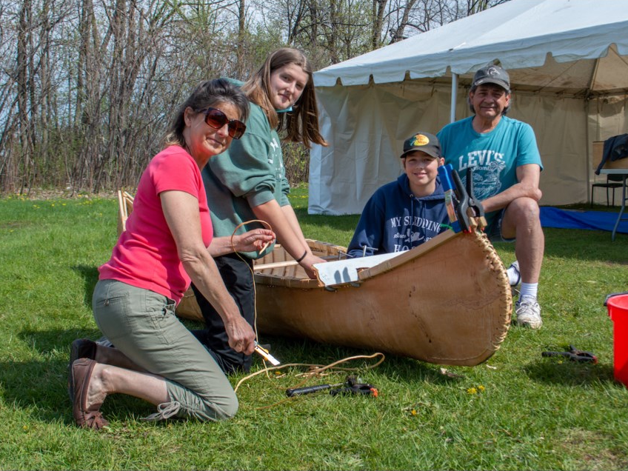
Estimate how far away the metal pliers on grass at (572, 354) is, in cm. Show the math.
Edges: (542, 352), (597, 360)
Physical size: about 28.8 cm
Size in the image = sqrt((597 - 542)^2 + (360 - 352)^2) = 56 px
Focal length: about 630 px
Distance from the camera = focal length * physical size / size in the image = 630 * 28.8 / 56 = 324.0 cm
